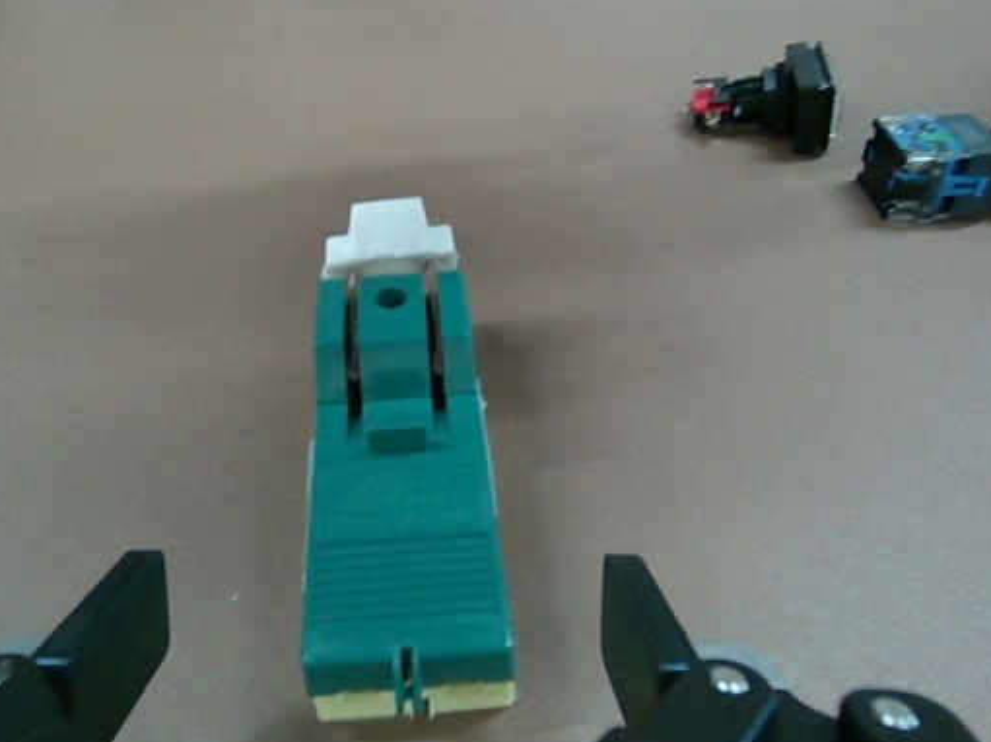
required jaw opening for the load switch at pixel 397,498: 4cm
